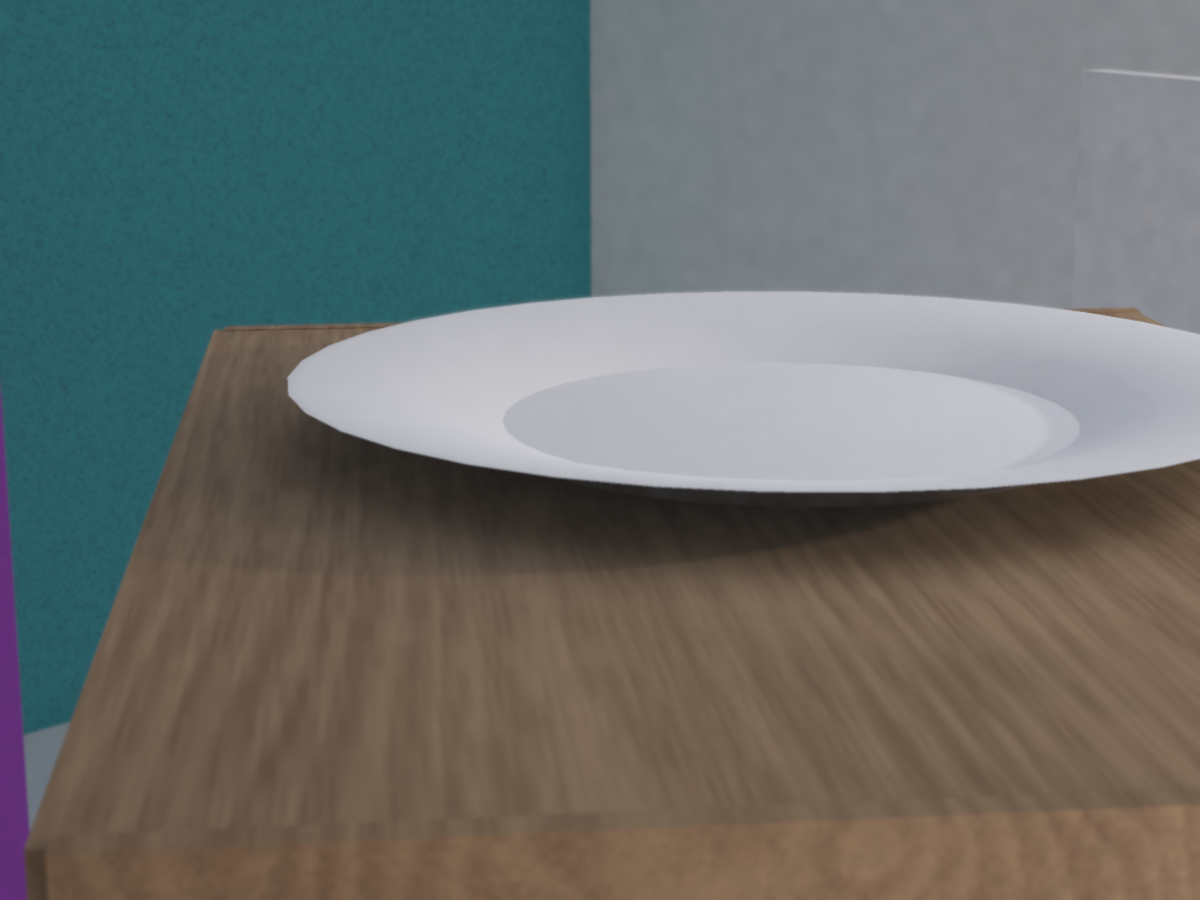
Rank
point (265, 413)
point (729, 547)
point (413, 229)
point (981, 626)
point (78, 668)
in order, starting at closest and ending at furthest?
point (981, 626)
point (729, 547)
point (265, 413)
point (78, 668)
point (413, 229)

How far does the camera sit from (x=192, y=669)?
0.40m

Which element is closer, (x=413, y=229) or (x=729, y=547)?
(x=729, y=547)

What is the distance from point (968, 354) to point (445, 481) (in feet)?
0.59

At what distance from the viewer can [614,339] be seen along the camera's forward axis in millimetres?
653

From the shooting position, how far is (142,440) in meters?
3.86

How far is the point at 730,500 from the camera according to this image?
19.78 inches

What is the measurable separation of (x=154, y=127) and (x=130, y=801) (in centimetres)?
355.8

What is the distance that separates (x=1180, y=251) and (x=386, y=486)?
0.94 m

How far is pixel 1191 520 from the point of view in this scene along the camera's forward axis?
0.49 meters

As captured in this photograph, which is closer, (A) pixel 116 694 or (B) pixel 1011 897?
(B) pixel 1011 897

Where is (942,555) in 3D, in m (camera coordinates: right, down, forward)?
(0.070, 0.022, 0.465)

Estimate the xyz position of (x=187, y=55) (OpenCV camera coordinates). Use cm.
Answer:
(-69.2, -66.2, 380.5)

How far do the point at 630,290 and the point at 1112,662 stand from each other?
4.13 metres

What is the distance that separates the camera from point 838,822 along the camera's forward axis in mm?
327

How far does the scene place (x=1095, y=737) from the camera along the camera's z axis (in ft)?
1.19

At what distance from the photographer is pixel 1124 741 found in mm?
360
